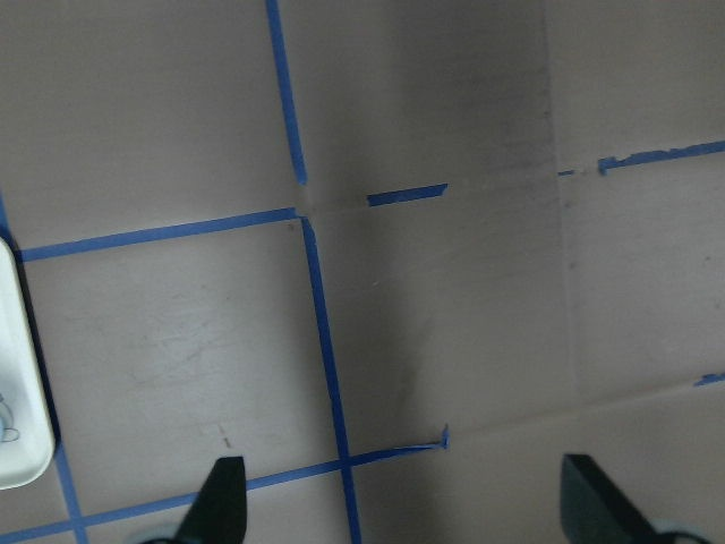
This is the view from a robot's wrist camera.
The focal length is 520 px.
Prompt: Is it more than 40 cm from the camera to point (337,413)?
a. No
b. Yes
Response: b

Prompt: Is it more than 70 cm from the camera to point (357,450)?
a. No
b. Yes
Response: a

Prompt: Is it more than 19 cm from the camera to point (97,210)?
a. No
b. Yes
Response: b

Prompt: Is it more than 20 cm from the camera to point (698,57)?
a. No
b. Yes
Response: b

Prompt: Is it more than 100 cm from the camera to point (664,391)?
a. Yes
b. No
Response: b

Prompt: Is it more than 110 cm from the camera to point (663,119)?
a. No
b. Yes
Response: a

